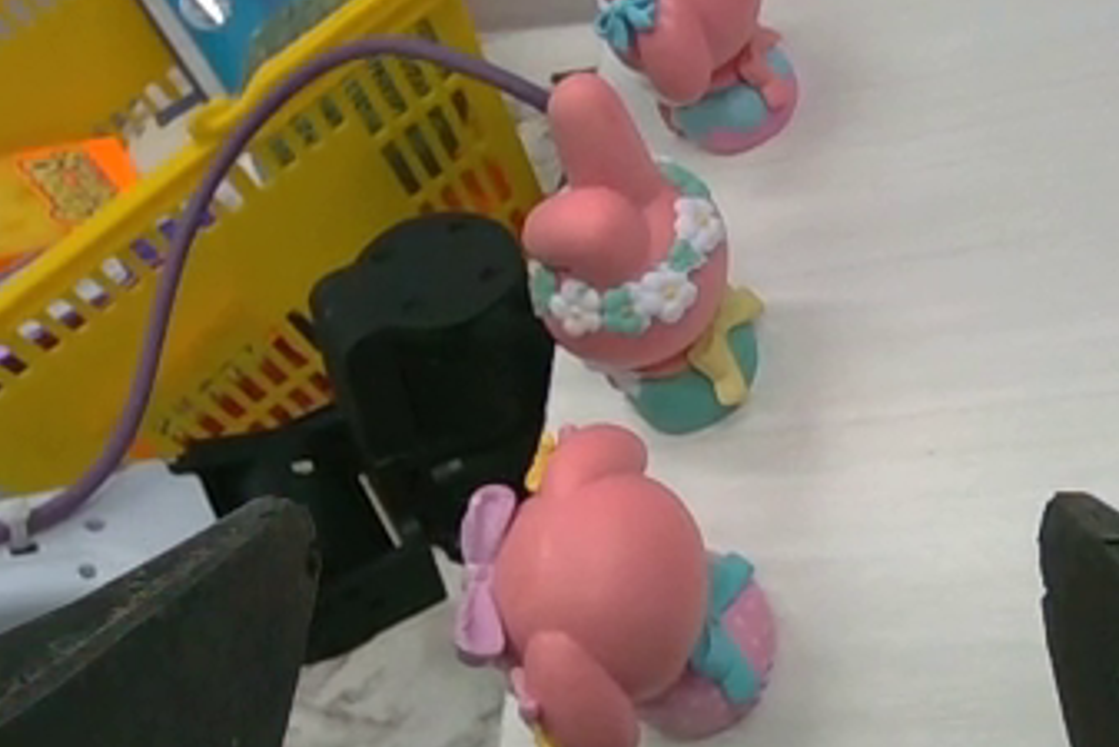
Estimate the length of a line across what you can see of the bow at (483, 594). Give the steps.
True size ≈ 3.0 cm
Opposite edges: (479, 663), (491, 487)
Size in the image = √((491 - 479)² + (663 - 487)²) = 176 px
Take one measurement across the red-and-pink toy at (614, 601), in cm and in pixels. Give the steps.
True size ≈ 3.9 cm
Opposite edges: (511, 684), (698, 535)
Size in the image = √((698 - 511)² + (684 - 535)²) = 239 px
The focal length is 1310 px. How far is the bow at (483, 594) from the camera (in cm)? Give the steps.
Distance = focal length · true size / size in the image = 1310 · 3.0 / 176 = 22.3 cm
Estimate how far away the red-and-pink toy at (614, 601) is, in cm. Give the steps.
Distance = focal length · true size / size in the image = 1310 · 3.9 / 239 = 21.4 cm
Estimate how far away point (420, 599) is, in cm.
46.7
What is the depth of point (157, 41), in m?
0.859
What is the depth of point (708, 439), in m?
0.286
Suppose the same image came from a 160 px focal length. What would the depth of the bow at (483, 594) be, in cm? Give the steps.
Distance = focal length · true size / size in the image = 160 · 3.0 / 176 = 2.7 cm
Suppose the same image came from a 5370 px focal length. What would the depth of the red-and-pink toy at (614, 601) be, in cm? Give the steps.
Distance = focal length · true size / size in the image = 5370 · 3.9 / 239 = 87.6 cm
